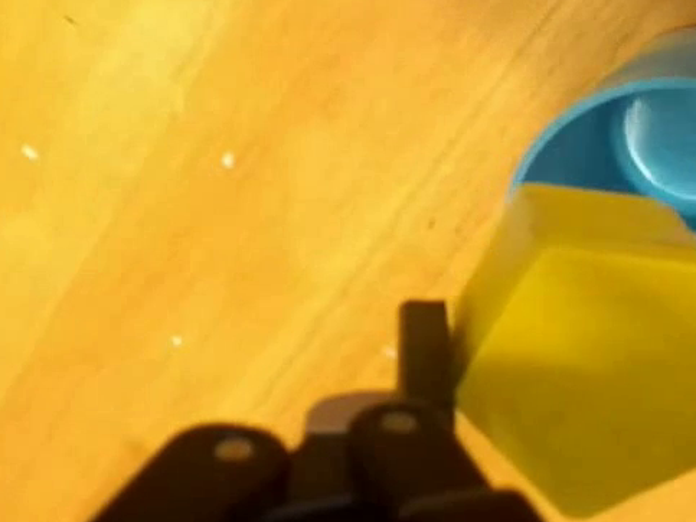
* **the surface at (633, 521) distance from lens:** 372mm
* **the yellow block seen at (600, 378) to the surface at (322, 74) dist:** 213mm
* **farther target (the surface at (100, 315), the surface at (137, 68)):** the surface at (100, 315)
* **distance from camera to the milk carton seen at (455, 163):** milk carton not found
